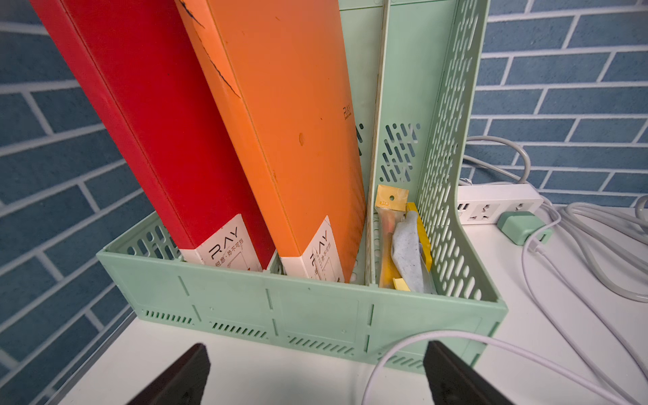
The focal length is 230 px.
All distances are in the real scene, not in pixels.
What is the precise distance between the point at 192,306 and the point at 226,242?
64 mm

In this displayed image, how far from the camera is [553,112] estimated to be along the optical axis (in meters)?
0.369

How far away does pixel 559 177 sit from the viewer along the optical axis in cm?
41.3

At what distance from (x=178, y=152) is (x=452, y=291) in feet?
0.857

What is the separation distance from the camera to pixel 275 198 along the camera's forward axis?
0.150m

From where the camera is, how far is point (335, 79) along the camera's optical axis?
254 millimetres

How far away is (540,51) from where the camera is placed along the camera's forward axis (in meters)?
0.337

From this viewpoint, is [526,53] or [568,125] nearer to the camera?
[526,53]

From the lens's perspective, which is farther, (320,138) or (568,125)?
(568,125)

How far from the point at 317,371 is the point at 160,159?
201mm

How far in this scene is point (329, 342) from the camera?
0.194 meters

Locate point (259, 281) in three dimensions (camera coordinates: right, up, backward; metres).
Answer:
(-0.043, -0.046, -0.173)

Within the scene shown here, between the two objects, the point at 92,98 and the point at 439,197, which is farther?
the point at 439,197

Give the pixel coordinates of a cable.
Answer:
(393,354)

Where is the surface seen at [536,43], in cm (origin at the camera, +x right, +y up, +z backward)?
(32.3, 24.0, -33.4)

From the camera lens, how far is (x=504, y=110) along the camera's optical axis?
0.383 metres

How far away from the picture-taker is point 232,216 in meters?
0.216

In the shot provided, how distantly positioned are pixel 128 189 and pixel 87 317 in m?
0.146
